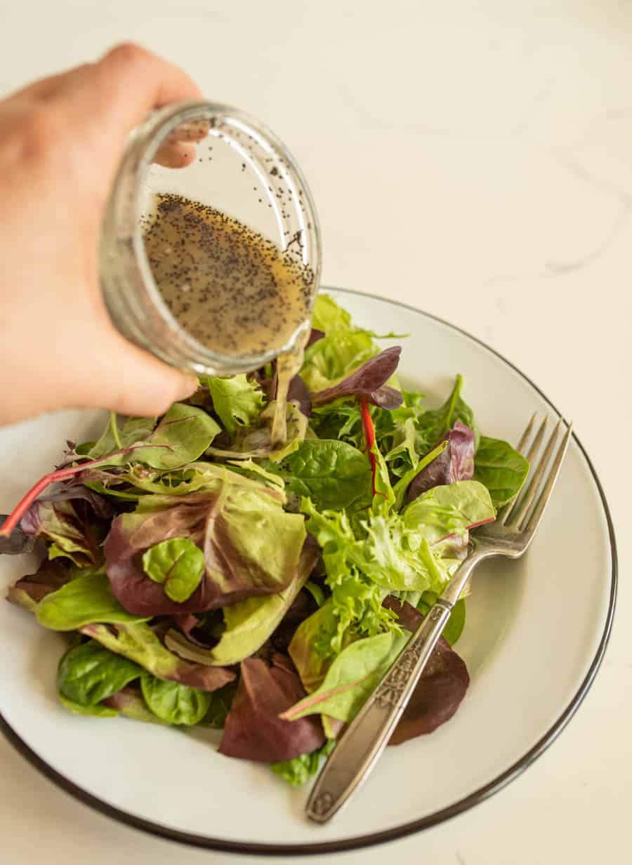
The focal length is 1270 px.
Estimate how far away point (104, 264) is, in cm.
34.9
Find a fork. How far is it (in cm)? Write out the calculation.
Position in the image: (434, 622)
Endpoints: (313, 819), (569, 425)
Apparent size = √((569 - 313)² + (819 - 425)²) = 470 px
True size ≈ 14.7 cm
Distance from the camera = focal length · true size / apparent size = 1270 · 14.7 / 470 = 39.7 cm
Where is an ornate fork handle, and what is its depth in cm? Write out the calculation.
Position in the image: (378, 712)
Endpoints: (314, 819), (475, 555)
Apparent size = √((475 - 314)² + (819 - 555)²) = 309 px
True size ≈ 9.2 cm
Distance from the camera = focal length · true size / apparent size = 1270 · 9.2 / 309 = 37.8 cm
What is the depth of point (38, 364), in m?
0.341
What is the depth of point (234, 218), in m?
0.423
